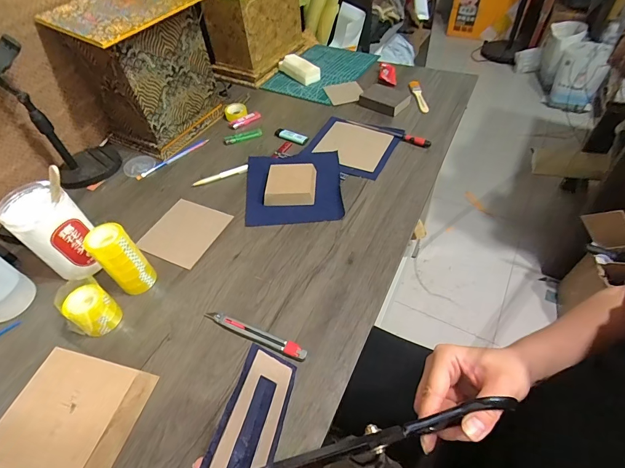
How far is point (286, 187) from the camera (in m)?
0.634
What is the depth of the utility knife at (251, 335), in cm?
46.3
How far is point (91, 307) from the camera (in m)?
0.458
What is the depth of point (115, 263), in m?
0.477
